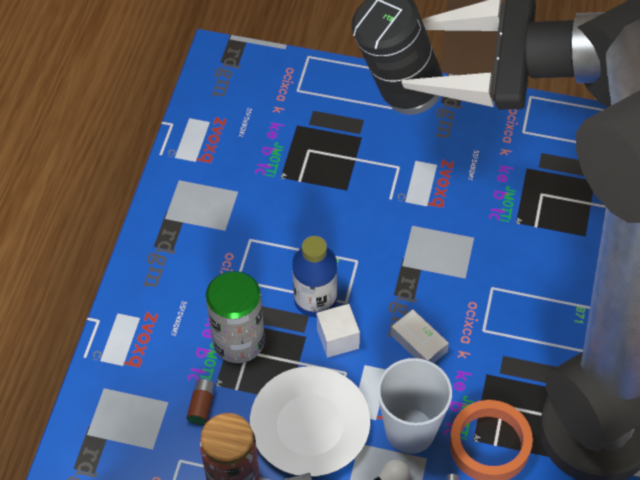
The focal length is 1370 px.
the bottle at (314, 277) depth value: 1.68 metres.
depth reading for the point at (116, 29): 2.95 metres.
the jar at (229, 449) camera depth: 1.54 metres.
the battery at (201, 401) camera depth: 1.67 metres.
